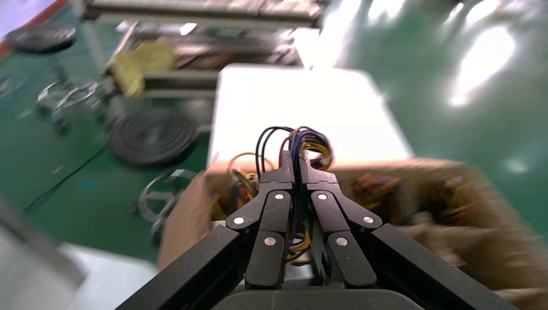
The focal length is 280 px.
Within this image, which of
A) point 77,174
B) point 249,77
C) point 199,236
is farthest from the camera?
point 77,174

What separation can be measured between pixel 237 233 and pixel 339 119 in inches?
33.05

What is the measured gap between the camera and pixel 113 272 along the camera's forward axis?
2.937 feet

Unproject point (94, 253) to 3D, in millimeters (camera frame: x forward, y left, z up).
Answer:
(929, 605, -317)

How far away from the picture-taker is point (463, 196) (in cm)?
37.2

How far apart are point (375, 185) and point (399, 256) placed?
0.297 meters

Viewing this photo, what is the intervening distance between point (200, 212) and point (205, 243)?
0.784ft

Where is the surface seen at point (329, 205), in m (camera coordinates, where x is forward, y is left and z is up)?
(0.108, -0.021, -0.018)

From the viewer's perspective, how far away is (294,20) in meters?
1.188

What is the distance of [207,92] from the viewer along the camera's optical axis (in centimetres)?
141.5

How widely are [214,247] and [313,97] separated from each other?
0.909 m

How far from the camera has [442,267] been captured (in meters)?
0.078

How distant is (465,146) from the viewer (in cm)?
177.1

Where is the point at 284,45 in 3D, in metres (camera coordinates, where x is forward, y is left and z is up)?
(1.691, -0.049, 0.678)

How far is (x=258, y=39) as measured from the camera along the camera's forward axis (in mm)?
1708

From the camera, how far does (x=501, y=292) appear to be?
31.2 centimetres

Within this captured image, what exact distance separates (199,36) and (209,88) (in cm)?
45.2

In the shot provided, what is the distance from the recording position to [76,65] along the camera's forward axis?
2.064 meters

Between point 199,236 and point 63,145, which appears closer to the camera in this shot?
point 199,236

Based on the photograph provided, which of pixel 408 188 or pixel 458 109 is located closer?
pixel 408 188

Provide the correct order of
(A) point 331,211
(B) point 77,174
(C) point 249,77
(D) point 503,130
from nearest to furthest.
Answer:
(A) point 331,211 → (C) point 249,77 → (B) point 77,174 → (D) point 503,130

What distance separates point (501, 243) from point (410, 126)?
164.9 cm

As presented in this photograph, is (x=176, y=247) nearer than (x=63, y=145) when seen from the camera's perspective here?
Yes
